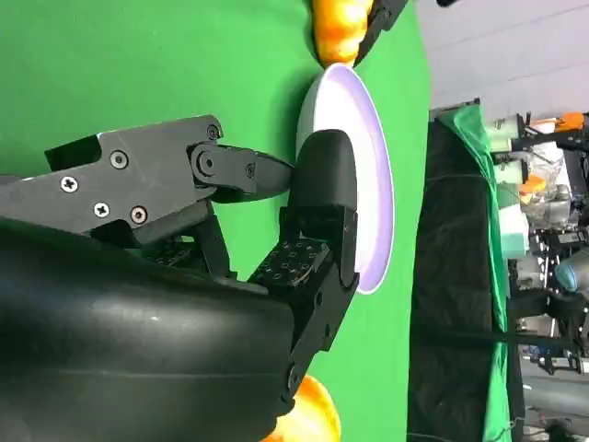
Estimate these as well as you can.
Tell me which of the plate near x=372, y=183 and pixel x=77, y=118 sits nearer to the lens. Reply in plain English. Pixel x=77, y=118 is closer to the camera.
For the log: distance between pixel x=380, y=268 and the plate near x=372, y=183? Reply in plain English. 11 cm or so.
Taking 10 cm as the threshold, is pixel x=145, y=110 beyond it from the camera? yes
Please tell me the depth of pixel x=288, y=125 as seen from the camera. Reply in plain English. 32 cm from the camera.
